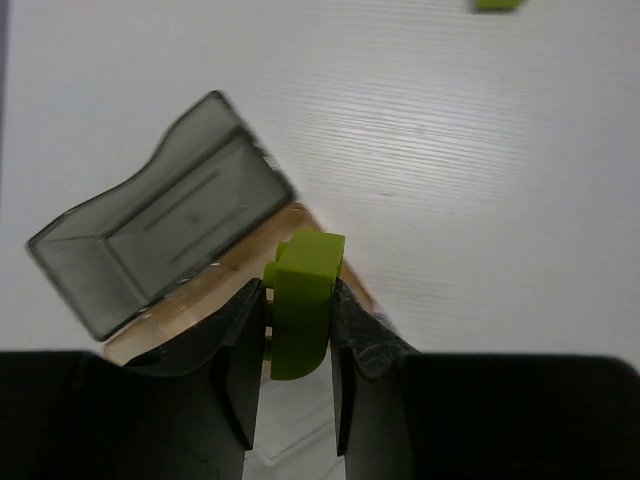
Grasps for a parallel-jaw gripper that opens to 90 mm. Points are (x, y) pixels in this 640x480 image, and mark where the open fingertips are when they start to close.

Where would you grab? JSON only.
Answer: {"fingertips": [[202, 246], [229, 282]]}

